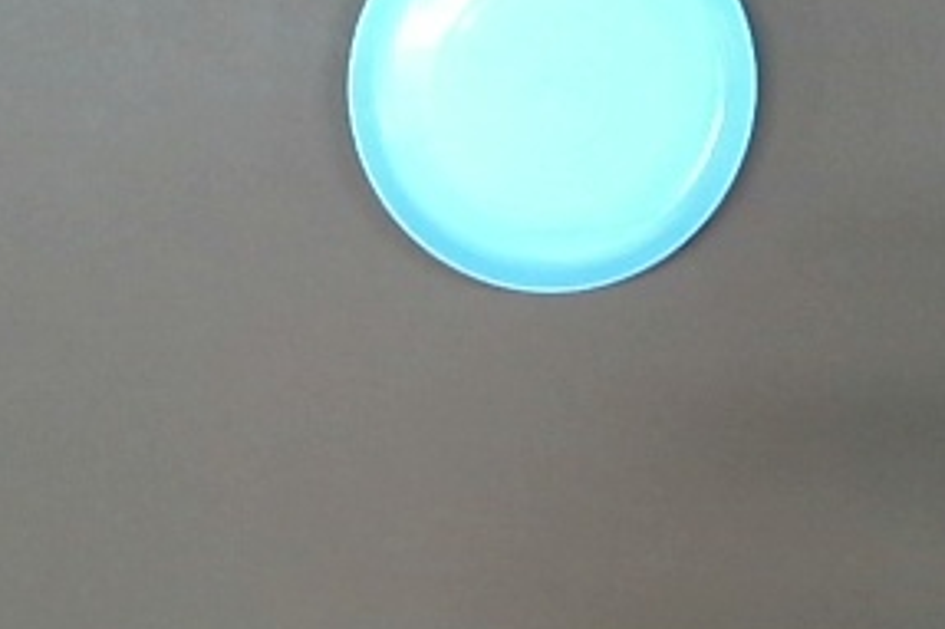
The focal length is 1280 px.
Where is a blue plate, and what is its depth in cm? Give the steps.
Position in the image: (548, 67)
Endpoints: (350, 85), (755, 85)
Size in the image = 755 - 350 = 405 px
True size: about 18.5 cm
Distance = focal length * true size / size in the image = 1280 * 18.5 / 405 = 58.5 cm
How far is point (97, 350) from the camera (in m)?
0.638
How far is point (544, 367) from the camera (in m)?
0.621
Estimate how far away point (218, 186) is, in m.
0.618
